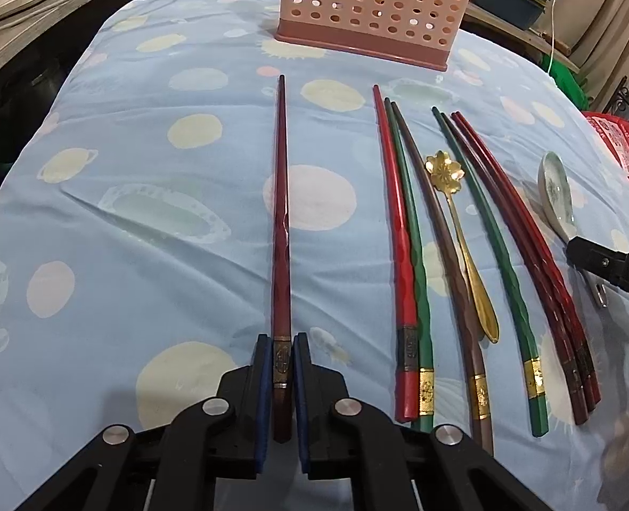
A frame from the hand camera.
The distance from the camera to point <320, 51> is 10.4 inches.
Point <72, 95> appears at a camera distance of 7.8 inches.
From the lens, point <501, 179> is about 7.9 inches away.
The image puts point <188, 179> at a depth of 6.3 inches.
